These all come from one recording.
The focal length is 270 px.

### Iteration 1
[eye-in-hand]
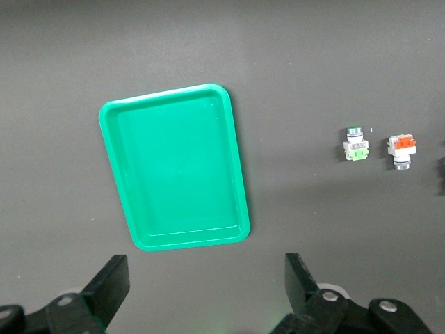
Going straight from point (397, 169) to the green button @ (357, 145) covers 11.4cm.
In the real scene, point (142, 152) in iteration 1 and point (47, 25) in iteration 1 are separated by 30.0cm, point to point.
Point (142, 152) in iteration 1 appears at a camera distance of 56.9cm.

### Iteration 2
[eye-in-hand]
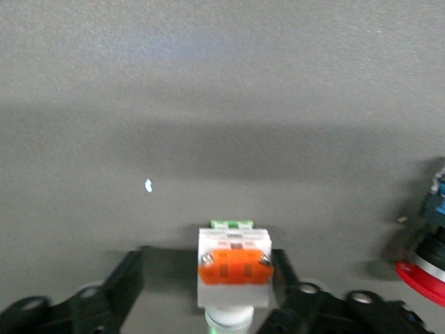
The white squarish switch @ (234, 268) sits 12.8cm from the camera.
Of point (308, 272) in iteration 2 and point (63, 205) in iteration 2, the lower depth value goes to point (63, 205) in iteration 2.
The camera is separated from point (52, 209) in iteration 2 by 14.3cm.

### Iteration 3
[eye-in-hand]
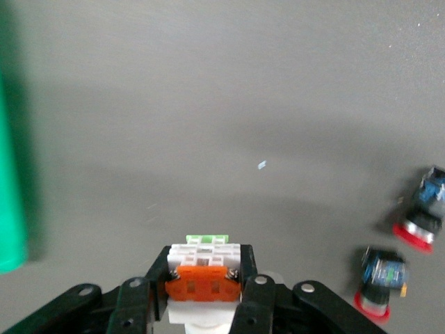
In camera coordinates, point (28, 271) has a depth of 37.4cm.
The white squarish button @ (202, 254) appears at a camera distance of 13.2cm.
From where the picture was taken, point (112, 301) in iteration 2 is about 11.6cm away.
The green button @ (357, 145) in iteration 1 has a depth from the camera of 50.3cm.

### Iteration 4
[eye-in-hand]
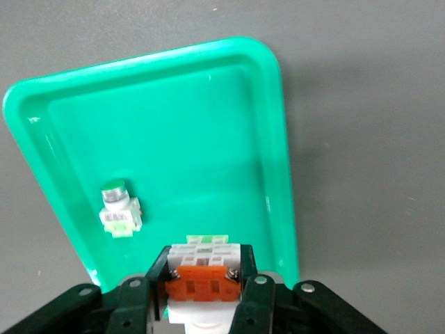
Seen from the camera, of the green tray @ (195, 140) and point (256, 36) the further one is the green tray @ (195, 140).
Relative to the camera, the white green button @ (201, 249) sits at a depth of 13.9cm.
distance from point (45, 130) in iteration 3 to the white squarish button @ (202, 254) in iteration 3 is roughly 25.6cm
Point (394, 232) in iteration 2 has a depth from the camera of 16.1cm.
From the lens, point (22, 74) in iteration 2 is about 12.2cm away.
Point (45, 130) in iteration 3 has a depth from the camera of 29.0cm.
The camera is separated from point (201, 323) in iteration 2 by 17.4cm.
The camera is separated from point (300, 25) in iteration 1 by 48.2cm.
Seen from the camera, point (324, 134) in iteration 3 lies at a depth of 26.4cm.
